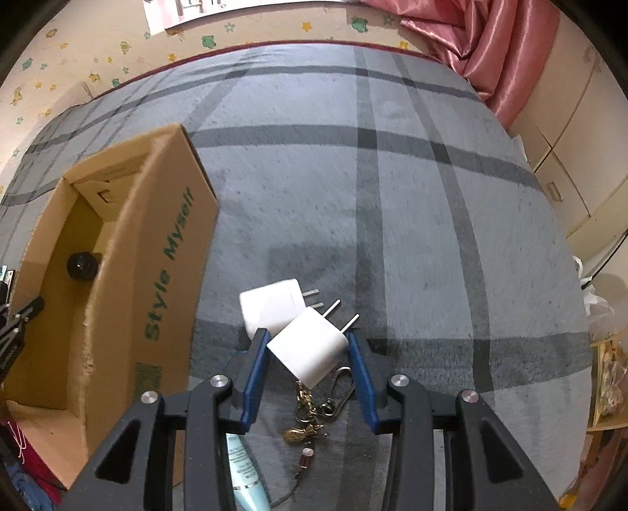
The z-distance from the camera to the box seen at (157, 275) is 6 in.
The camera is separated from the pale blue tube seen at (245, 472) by 5 in.
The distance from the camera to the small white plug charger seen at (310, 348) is 4 in.
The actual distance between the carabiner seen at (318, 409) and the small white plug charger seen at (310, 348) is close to 4 in.
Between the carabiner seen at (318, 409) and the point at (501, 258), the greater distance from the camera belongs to the point at (501, 258).
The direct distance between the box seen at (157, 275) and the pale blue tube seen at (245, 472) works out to 6 in.
